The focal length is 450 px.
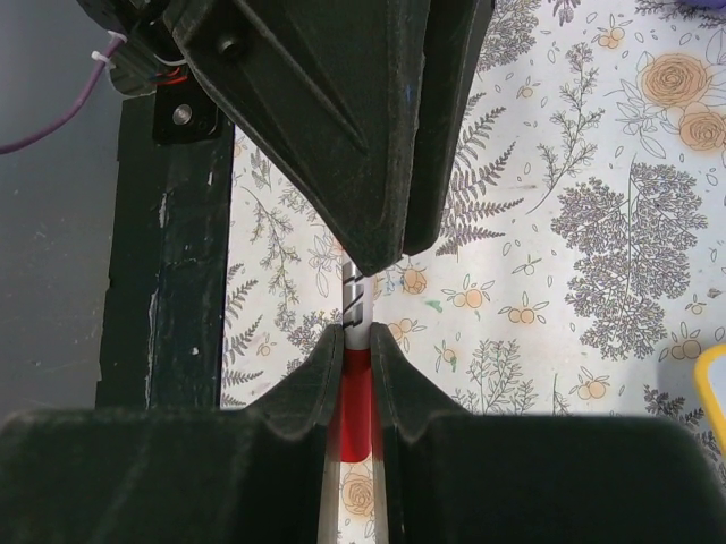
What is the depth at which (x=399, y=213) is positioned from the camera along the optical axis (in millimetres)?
120

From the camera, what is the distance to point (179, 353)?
1.200 feet

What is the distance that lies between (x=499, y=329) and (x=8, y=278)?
465mm

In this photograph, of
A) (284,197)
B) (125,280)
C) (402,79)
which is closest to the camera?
(402,79)

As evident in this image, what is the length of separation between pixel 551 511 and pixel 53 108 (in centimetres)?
57.8

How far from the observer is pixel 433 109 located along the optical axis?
0.381ft

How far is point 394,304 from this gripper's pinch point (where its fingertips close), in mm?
175

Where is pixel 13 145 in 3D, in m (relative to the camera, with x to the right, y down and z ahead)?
(-0.374, -0.140, 0.470)

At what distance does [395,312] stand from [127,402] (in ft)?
0.79

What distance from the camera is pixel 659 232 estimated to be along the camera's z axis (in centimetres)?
28.2

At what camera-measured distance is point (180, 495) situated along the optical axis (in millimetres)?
31

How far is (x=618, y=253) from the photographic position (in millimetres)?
287

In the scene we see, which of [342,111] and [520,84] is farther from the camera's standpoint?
[520,84]

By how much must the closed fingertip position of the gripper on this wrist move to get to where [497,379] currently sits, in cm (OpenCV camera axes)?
(9.0, 4.8, 14.5)

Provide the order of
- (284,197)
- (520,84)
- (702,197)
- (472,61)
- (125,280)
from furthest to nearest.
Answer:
(125,280) > (284,197) > (520,84) > (702,197) > (472,61)

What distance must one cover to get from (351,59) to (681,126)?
0.28m

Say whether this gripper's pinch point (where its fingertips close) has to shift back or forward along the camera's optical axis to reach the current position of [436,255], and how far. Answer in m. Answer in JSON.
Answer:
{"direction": "forward", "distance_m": 0.171}

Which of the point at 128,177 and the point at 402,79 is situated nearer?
the point at 402,79

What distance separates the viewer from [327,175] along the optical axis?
123mm

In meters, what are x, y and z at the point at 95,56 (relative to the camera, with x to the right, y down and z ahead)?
(-0.268, -0.222, 0.441)

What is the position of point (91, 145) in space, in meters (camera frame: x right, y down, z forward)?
(-0.268, -0.130, 0.435)

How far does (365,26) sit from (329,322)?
251 mm

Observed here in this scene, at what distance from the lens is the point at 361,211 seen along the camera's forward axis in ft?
0.40

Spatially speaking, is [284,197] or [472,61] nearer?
[472,61]

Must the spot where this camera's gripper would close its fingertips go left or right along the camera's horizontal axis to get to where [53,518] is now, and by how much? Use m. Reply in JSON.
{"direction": "left", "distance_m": 0.020}

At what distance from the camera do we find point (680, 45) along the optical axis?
0.30 metres

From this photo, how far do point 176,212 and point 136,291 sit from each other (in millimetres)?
78
